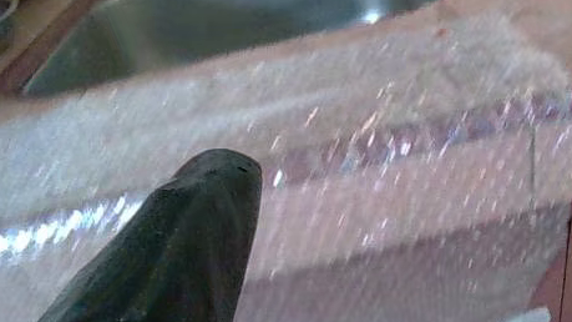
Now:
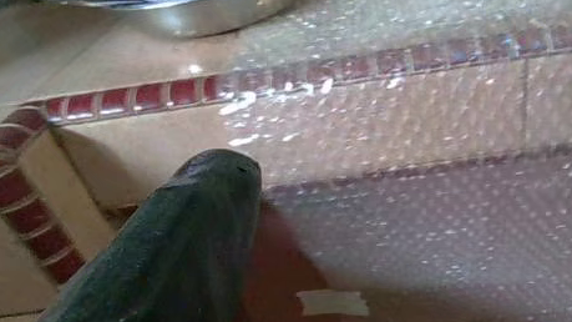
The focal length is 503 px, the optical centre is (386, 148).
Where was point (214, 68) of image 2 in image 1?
out of view
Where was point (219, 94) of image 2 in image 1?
out of view
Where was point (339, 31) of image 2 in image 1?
out of view
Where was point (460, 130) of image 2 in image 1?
out of view
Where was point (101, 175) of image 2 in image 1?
out of view
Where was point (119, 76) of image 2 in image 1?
out of view
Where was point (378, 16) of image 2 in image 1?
out of view
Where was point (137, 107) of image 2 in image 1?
out of view
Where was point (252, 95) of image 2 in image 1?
out of view
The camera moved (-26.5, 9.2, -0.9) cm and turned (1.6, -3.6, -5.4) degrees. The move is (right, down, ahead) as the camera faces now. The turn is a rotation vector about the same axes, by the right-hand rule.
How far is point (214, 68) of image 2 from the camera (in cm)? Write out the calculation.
Match in image 1: out of view, so can't triangulate
Estimated depth ≈ 30.9 cm
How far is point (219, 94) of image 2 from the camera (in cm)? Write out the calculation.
Match in image 1: out of view, so can't triangulate
Estimated depth ≈ 28.9 cm
